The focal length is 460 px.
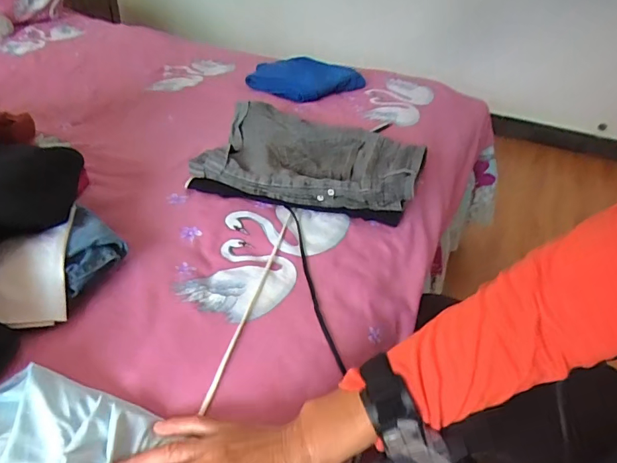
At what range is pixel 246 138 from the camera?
0.842 m

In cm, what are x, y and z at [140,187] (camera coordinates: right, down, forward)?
(-27.5, -7.2, 75.0)

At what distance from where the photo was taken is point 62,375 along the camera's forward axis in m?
0.427

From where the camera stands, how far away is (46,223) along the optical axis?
57.6cm

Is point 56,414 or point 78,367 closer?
point 56,414

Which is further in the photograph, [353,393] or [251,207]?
[251,207]

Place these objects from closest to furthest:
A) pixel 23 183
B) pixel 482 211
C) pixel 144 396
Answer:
pixel 144 396 < pixel 23 183 < pixel 482 211

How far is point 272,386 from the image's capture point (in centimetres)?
46.9

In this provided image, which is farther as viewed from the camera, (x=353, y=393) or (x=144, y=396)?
(x=144, y=396)

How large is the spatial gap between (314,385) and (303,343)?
0.165 ft

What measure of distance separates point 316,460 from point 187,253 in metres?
0.351

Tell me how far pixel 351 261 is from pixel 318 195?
0.423 feet

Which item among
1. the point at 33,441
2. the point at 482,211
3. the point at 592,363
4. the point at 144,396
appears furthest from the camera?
the point at 482,211

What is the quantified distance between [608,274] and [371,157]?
20.21 inches

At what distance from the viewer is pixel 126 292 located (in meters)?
0.549

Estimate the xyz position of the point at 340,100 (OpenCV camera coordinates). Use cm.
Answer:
(7.7, -31.7, 111.0)

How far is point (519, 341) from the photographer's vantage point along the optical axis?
1.097ft

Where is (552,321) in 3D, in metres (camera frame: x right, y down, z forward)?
(0.171, 0.063, 0.323)

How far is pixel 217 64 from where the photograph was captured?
1422 mm

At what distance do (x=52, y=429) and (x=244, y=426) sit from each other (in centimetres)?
15.9

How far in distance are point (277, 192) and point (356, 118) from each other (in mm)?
374

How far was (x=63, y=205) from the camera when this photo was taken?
59.5cm

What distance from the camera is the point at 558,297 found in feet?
1.044
